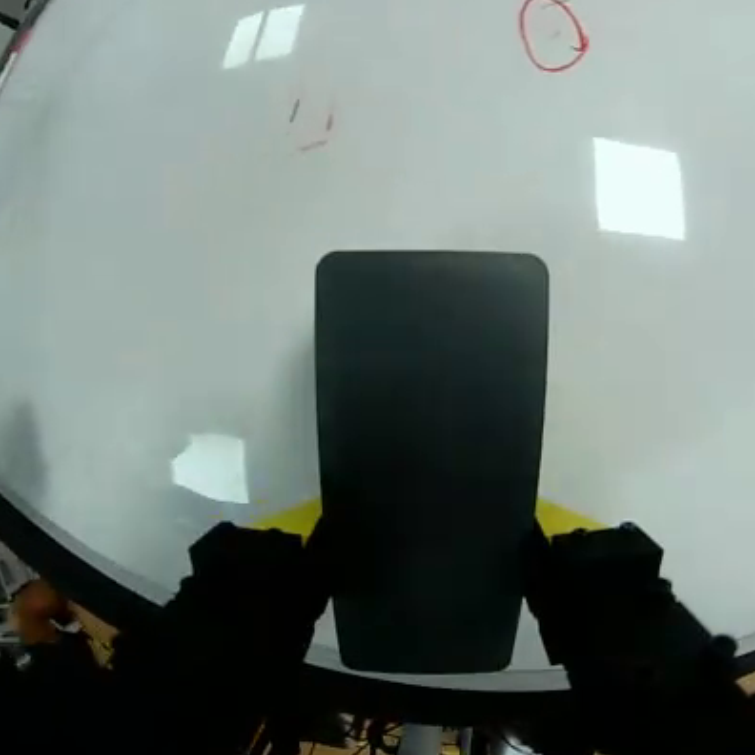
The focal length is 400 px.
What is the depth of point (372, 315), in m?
0.079
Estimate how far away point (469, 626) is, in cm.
8.5
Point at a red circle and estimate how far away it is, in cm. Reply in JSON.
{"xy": [553, 33], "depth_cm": 12.6}
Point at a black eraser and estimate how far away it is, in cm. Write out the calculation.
Pixel: (429, 372)
Opposite edges: (319, 463), (540, 463)
Span in pixels = 540 - 319 = 221 px
True span ≈ 4.8 cm
Distance = focal length * true span / span in pixels = 400 * 4.8 / 221 = 8.7 cm
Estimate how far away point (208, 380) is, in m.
0.142
